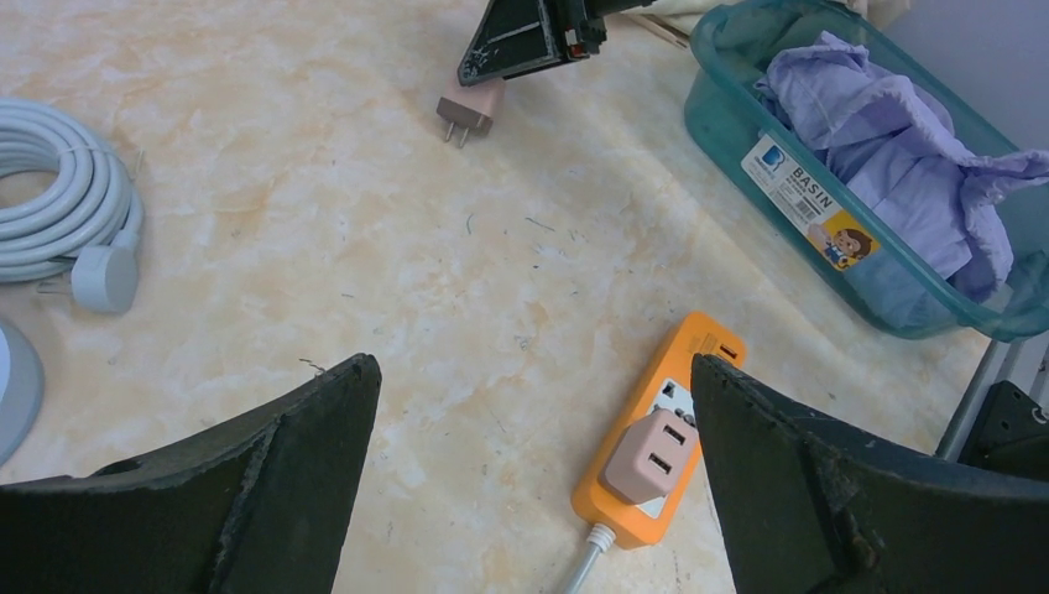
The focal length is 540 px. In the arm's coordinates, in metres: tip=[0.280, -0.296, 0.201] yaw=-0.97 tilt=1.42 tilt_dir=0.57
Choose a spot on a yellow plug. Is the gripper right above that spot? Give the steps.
Yellow plug: at (638, 522)
Spot straight below the gripper: (455, 497)
Gap right in the image ~ 0.100 m
Gap up in the image ~ -0.014 m
Image right, in the arm's axes = (cos(yaw), sin(yaw)) = (cos(-0.97), sin(-0.97)) = (0.565, -0.825)
Image up, in the arm's axes = (-sin(yaw), cos(yaw)) = (0.825, 0.565)
Move = gap right * image right + gap up * image up = 0.100 * (0.565, -0.825) + (-0.014) * (0.825, 0.565) = (0.045, -0.090) m
New position = tip + move = (0.280, -0.296) + (0.045, -0.090) = (0.325, -0.386) m
Length of the move = sqrt(0.045**2 + (-0.090)**2) = 0.101 m
Lined up (within 0.02 m)? 0.101 >= 0.02, so no
